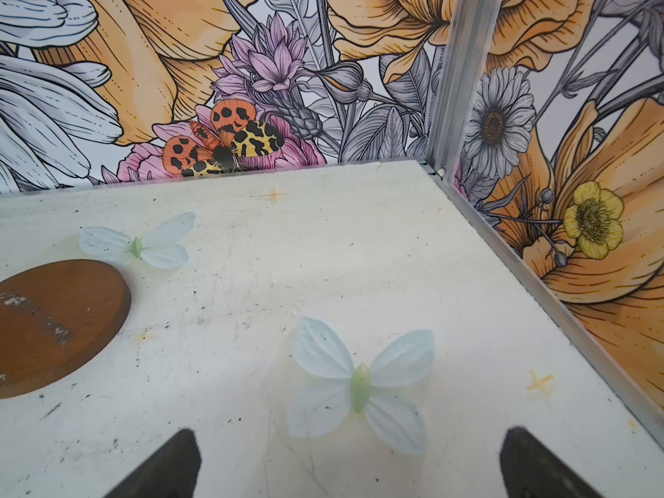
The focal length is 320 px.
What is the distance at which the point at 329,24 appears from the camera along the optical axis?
37.8 cm

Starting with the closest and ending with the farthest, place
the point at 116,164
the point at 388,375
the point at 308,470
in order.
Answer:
the point at 308,470, the point at 388,375, the point at 116,164

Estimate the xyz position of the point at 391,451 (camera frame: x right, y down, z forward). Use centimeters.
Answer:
(3.5, 11.0, 17.8)

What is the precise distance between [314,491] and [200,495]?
0.058 m

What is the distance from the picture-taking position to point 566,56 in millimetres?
291

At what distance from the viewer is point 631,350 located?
25.5cm

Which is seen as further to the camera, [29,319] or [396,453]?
[29,319]

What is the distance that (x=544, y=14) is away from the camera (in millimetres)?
311

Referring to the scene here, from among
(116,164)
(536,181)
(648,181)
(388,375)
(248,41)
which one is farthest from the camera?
(116,164)

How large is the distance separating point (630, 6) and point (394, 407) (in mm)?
327

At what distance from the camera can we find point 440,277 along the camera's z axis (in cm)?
28.2

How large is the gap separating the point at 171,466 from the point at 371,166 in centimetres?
40.0

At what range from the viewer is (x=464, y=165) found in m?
0.466

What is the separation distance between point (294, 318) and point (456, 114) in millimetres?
360

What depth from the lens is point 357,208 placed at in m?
0.362

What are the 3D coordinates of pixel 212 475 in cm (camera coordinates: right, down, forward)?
(-6.3, 11.4, 17.0)

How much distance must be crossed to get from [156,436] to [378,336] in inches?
5.90

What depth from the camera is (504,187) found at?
0.389 m

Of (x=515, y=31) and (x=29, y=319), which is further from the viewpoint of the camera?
(x=515, y=31)

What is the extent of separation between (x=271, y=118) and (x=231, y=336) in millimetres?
289

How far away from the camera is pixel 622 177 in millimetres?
253

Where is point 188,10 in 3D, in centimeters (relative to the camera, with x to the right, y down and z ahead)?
(-14.4, -22.6, 34.5)

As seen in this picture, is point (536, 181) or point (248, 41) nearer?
point (536, 181)
